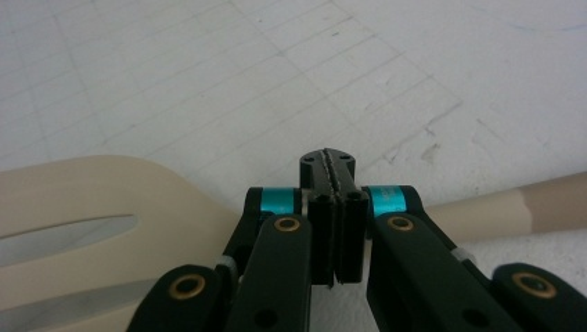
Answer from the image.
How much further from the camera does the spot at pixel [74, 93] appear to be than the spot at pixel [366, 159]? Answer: approx. 1.1 inches
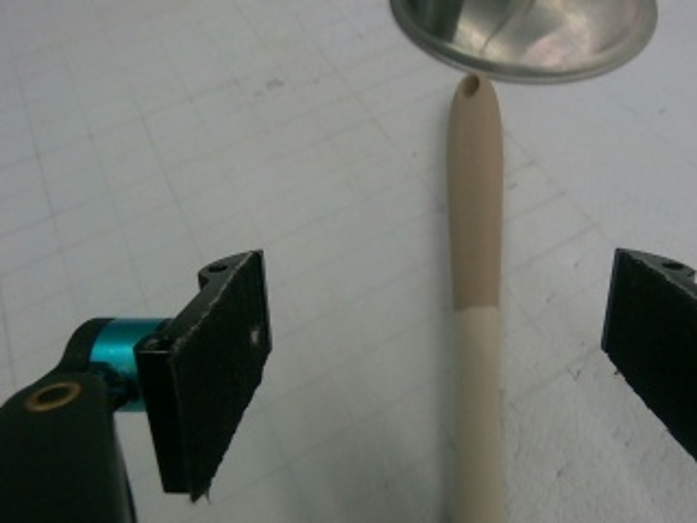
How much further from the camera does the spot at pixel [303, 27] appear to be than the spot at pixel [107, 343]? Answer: approx. 7.1 inches
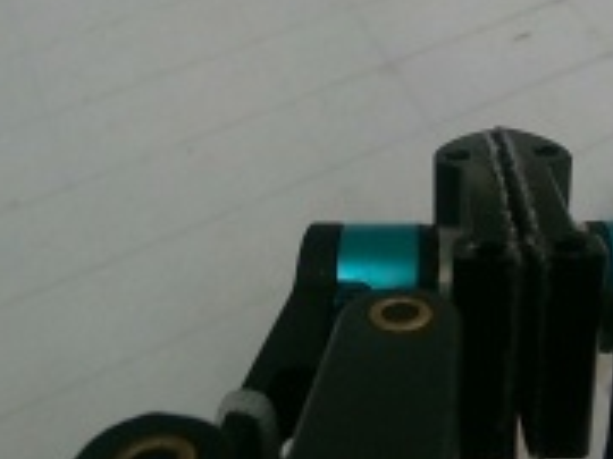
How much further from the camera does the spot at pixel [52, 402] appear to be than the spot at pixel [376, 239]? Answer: approx. 1.9 inches
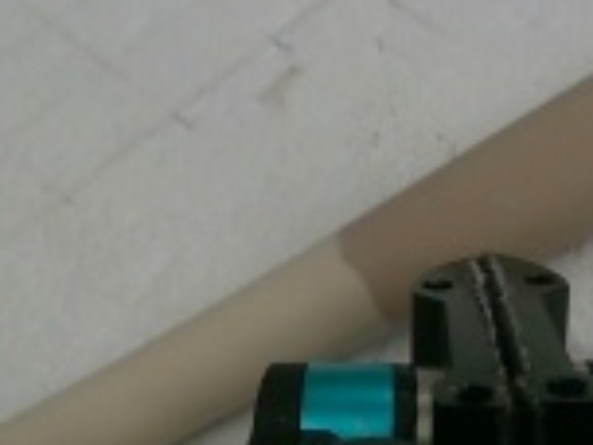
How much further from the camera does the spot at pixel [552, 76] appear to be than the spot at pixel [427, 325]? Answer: approx. 1.9 inches
